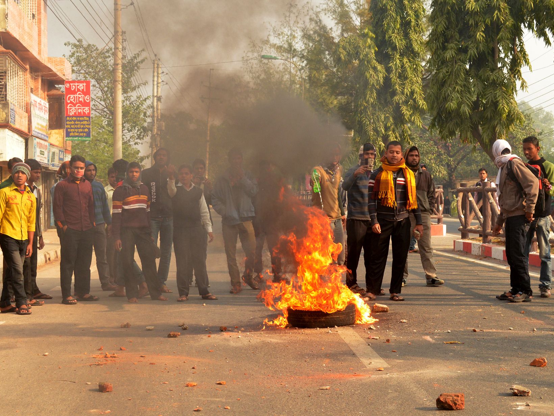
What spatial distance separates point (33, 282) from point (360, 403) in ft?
19.3

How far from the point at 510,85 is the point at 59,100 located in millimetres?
20648

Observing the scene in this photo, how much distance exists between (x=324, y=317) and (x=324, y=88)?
20.4 meters

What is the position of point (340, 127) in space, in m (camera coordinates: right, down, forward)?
(1.07, -1.36, 10.70)

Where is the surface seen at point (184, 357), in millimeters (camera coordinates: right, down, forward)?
(-757, 1221, 5170)

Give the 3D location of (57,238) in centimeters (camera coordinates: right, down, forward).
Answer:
(-715, 101, 2072)

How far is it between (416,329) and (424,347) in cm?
78

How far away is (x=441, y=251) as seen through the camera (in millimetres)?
15217

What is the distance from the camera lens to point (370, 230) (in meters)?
8.06

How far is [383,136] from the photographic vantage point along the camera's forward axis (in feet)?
87.9

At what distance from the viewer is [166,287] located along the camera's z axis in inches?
368

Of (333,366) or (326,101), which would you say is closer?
(333,366)

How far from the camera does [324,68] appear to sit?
2362 cm

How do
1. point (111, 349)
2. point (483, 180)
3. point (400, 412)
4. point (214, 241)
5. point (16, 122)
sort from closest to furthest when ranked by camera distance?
point (400, 412) → point (111, 349) → point (483, 180) → point (214, 241) → point (16, 122)

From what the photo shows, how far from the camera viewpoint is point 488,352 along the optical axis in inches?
203

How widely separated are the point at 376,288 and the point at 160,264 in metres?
3.24

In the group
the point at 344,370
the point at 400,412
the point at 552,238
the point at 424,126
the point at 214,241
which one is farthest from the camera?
the point at 424,126

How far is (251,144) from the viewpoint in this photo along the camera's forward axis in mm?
9623

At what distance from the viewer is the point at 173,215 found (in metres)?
8.67

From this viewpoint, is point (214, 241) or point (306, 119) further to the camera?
point (214, 241)

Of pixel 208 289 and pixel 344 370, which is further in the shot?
pixel 208 289

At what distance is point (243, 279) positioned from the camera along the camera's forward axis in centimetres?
937

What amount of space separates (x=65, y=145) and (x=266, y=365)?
2826 centimetres
